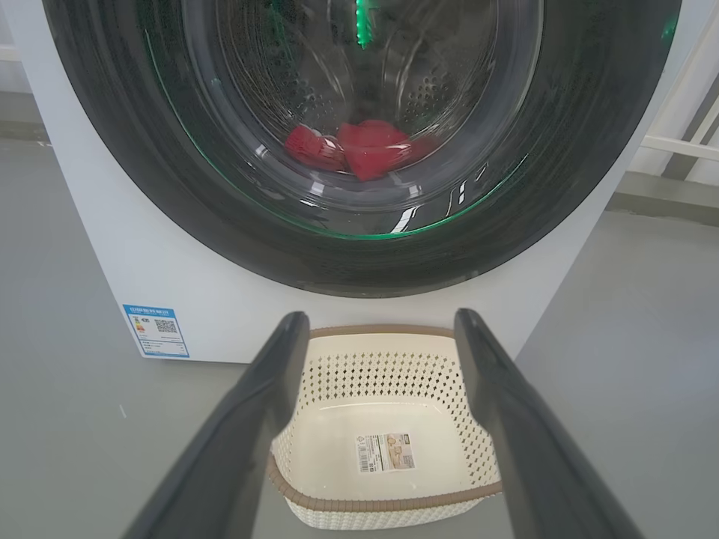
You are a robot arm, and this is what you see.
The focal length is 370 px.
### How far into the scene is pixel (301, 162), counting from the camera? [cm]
Around 41.4 centimetres.

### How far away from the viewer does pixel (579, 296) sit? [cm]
81.7 centimetres or so.

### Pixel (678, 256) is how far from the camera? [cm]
Somewhere near 97.1 centimetres.

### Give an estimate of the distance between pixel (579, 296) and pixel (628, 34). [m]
Best guess: 0.675 metres.

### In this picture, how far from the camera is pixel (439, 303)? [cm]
Roughly 50.8 centimetres.

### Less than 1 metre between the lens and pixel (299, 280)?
Yes.

